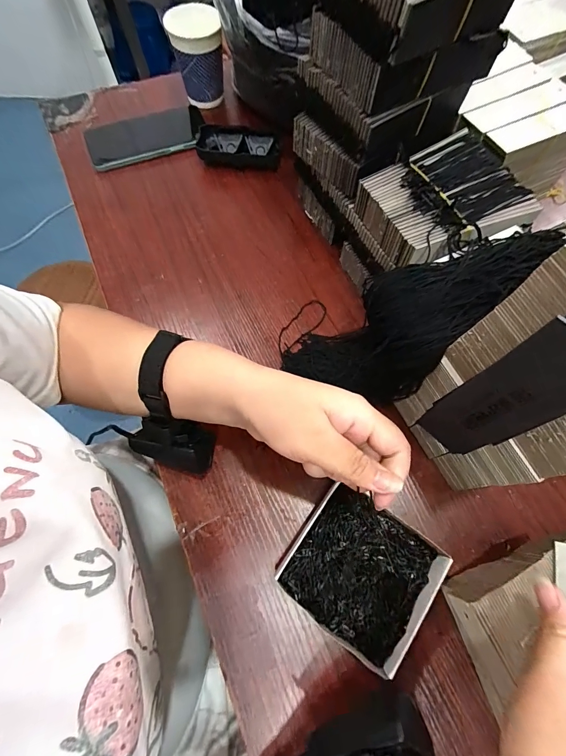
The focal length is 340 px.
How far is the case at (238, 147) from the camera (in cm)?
44.6
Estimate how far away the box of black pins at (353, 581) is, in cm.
27.3
